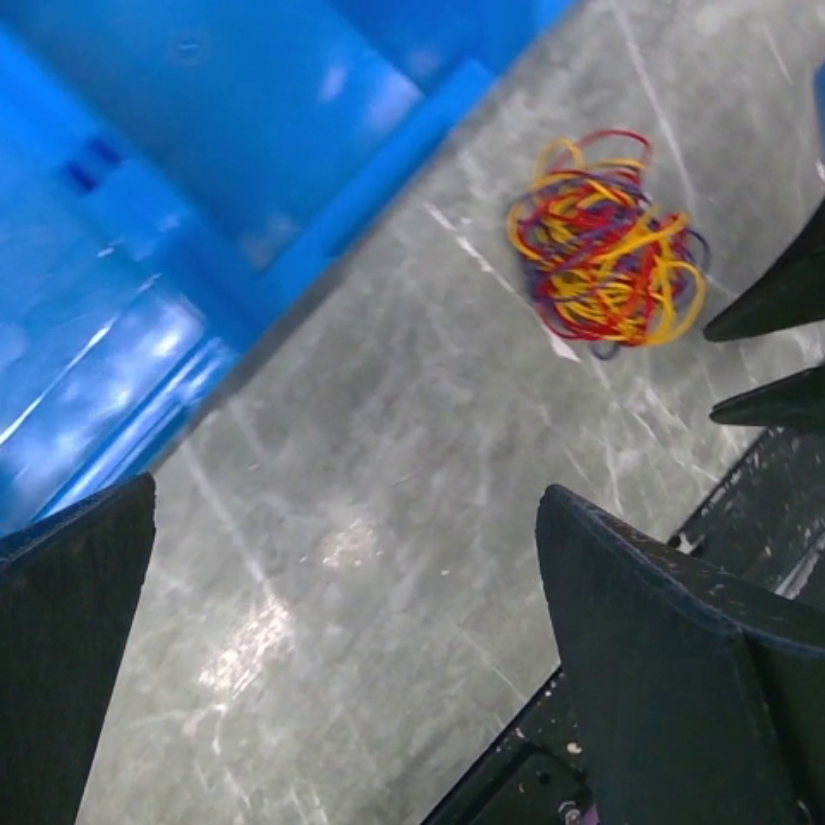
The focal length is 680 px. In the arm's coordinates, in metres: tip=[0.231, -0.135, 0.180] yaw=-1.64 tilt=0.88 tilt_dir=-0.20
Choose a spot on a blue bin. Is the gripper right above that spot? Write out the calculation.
Blue bin: at (85, 196)
Going straight down, the gripper lands at: (305, 449)
Offset right in the picture ≈ -0.071 m
Offset up in the picture ≈ 0.080 m
Picture right, in the arm's axes = (cos(yaw), sin(yaw)) = (cos(-1.64), sin(-1.64)) = (-0.069, -0.998)
Picture up, in the arm's axes = (-sin(yaw), cos(yaw)) = (0.998, -0.069)
Move = offset right × picture right + offset up × picture up = -0.071 × (-0.069, -0.998) + 0.080 × (0.998, -0.069) = (0.085, 0.065) m
Goal = tip + move = (0.231, -0.135) + (0.085, 0.065) = (0.316, -0.070) m
Distance to move = √(0.085² + 0.065²) = 0.107 m
Lined up (within 0.02 m)? 0.107 ≥ 0.02, so no
